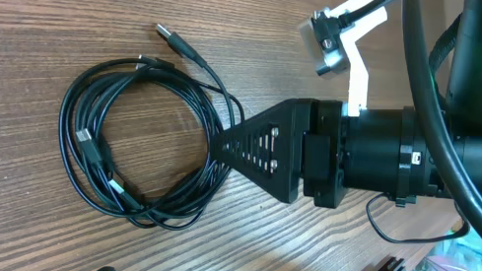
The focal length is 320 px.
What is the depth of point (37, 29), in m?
0.21
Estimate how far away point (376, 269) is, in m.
0.50
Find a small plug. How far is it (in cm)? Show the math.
Location: (177, 43)
Endpoints: (156, 25), (203, 66)
Apparent size = √((203 - 156)² + (66 - 25)²) = 62 px
Real size ≈ 4.9 cm
Distance = focal length × real size / apparent size = 320 × 4.9 / 62 = 25.3 cm
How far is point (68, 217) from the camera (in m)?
0.22
